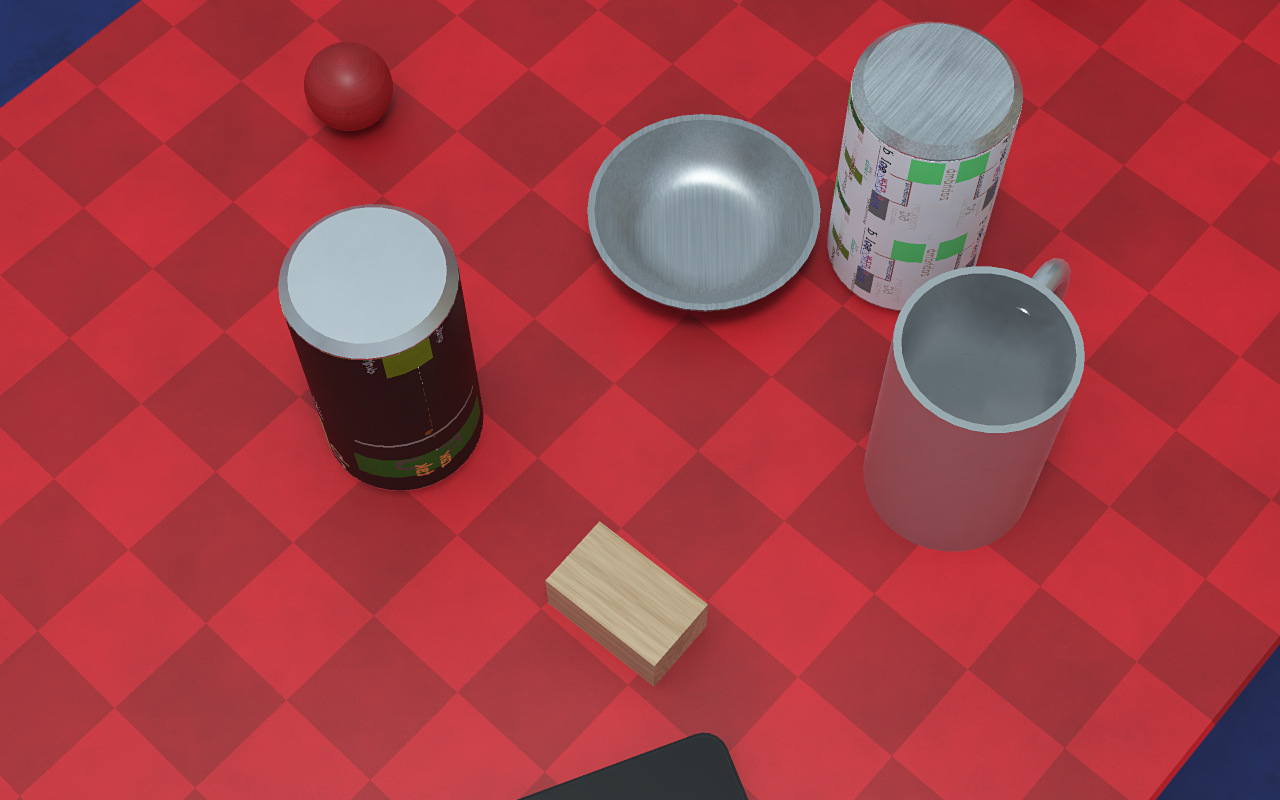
Can you tell how far the ball at pixel (348, 86) is from the camera?
Answer: 32.6 inches
Camera-wise, the surface at (1269, 473) or the can at pixel (384, 344), which is closer?
Answer: the can at pixel (384, 344)
Please estimate how far the mug at pixel (977, 375) lies from the can at pixel (384, 344).
Answer: 9.8 inches
Range to the mug at pixel (977, 375)?
Answer: 30.1 inches
Where along the depth axis is the surface at (415, 207), counting from the camera?
Answer: 33.1 inches
Please determine how far apart the bowl at pixel (703, 212) and the ball at pixel (348, 86) are.
Answer: 6.6 inches
